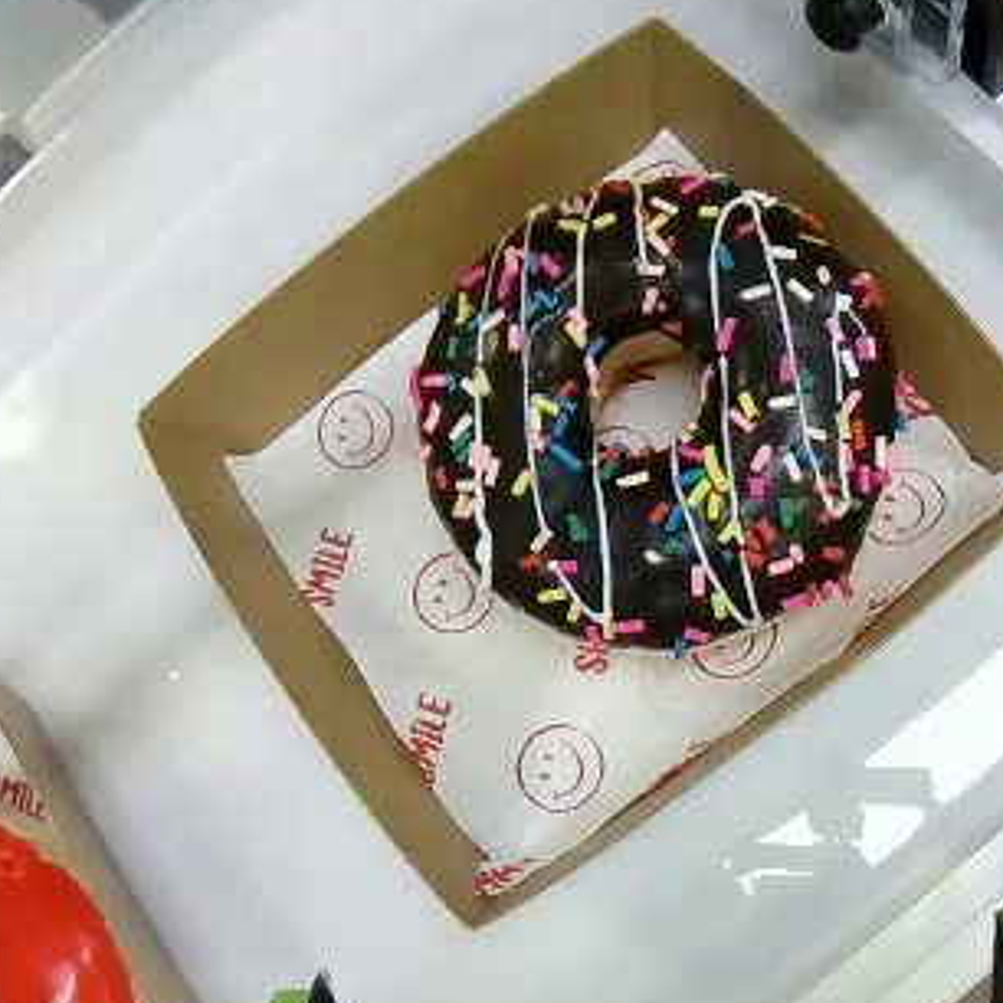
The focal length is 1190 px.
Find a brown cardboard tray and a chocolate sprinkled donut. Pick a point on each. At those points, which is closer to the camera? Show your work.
Brown cardboard tray: at (568, 136), depth ≈ 24.5 cm
Chocolate sprinkled donut: at (683, 545), depth ≈ 20.9 cm
Depths: 20.9 < 24.5
Closer to the camera: chocolate sprinkled donut
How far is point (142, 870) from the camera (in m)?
0.254
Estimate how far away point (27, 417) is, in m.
0.279
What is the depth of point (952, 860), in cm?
21.9
